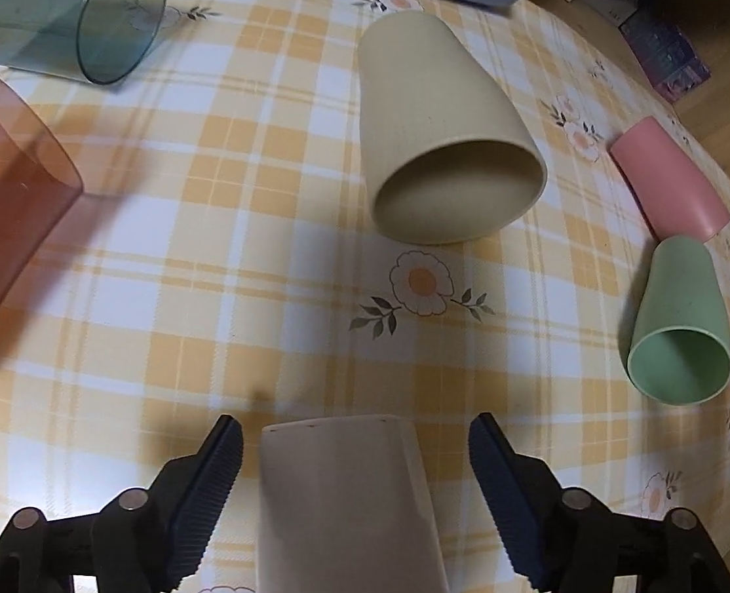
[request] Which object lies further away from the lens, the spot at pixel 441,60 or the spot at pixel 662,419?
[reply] the spot at pixel 662,419
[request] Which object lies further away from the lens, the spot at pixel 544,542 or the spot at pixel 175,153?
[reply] the spot at pixel 175,153
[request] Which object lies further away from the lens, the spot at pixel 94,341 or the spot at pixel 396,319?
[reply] the spot at pixel 396,319
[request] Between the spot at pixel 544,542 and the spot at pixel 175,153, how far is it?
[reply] 18.8 cm
